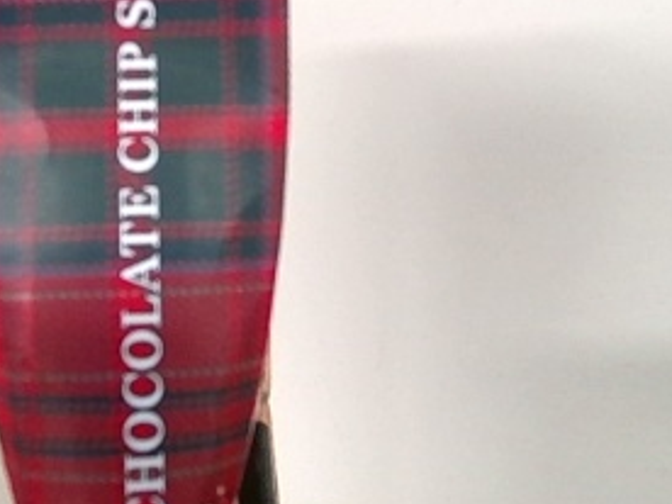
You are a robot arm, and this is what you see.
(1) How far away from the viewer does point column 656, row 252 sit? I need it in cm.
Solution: 36.2 centimetres.
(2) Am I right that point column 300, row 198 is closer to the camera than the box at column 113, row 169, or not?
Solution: No.
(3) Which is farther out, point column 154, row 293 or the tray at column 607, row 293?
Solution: The tray at column 607, row 293.
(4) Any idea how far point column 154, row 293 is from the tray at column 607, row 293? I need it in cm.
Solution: 29.2 centimetres.
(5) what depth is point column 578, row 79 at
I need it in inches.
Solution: 13.8 inches.
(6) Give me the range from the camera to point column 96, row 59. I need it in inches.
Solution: 3.6 inches.
